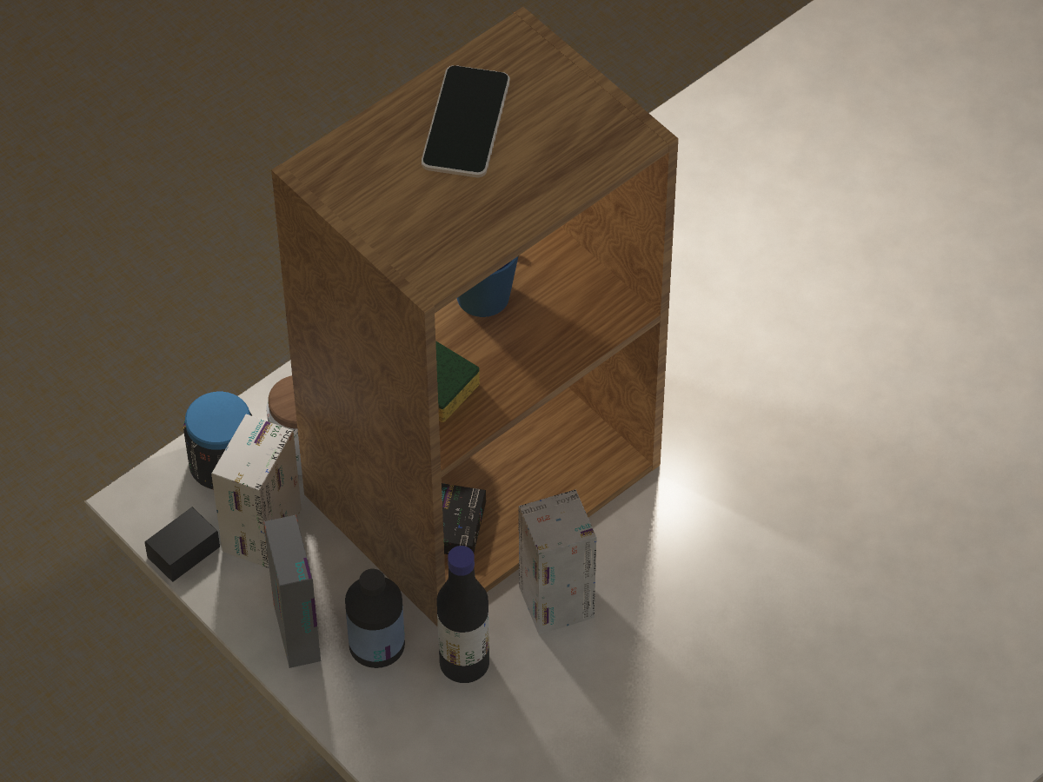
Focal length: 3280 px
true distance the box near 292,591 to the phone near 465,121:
0.6 m
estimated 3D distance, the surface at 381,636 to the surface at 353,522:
0.2 m
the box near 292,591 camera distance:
3.8 m
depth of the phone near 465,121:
3.6 m
